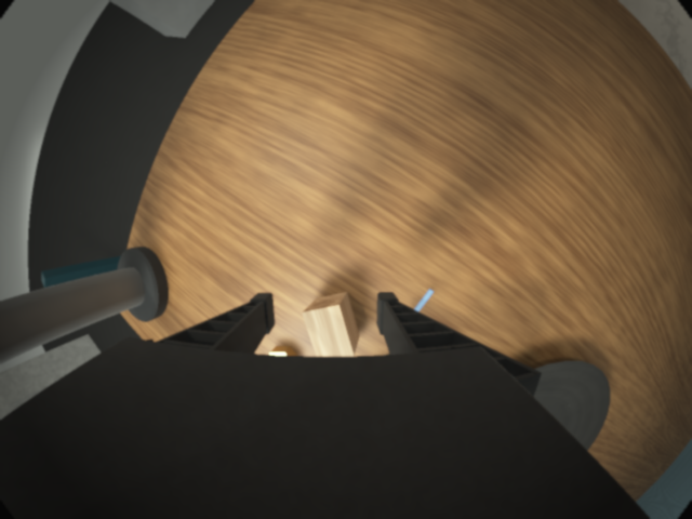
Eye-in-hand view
distance camera to pixel (241, 143) (inches) ... 8
nearest pick (pixel (93, 215), pixel (403, 144)) ... pixel (403, 144)
the block at (332, 325) range from camera (inches) ... 7
distance from the block at (332, 325) to pixel (241, 143) (inches) ... 7
depth at pixel (390, 151) (inches) ... 8
pixel (450, 95) range from camera (inches) ... 7
depth of pixel (624, 217) (inches) ... 6
